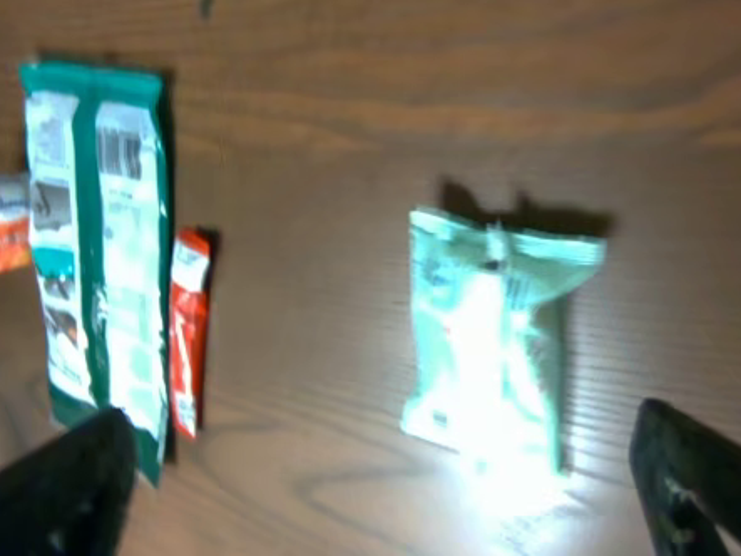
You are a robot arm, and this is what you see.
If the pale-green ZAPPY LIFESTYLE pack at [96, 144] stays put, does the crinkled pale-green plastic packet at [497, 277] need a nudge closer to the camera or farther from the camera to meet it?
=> farther
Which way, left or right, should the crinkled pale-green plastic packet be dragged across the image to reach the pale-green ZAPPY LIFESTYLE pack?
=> left
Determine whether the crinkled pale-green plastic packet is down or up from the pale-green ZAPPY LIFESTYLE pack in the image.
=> down
